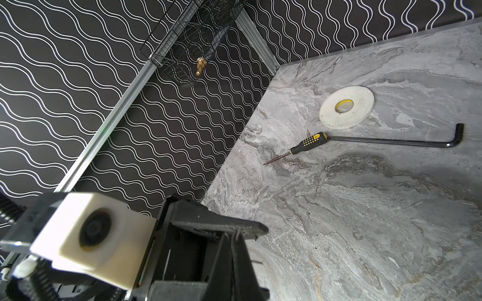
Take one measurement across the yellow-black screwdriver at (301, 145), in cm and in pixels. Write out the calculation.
True size ≈ 19.1 cm
Endpoints: (263, 163), (326, 135)
Apparent size = √((326 − 263)² + (163 − 135)²) = 69 px
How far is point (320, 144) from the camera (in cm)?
42.1
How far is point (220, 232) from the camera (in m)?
0.14
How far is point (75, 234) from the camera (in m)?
0.09
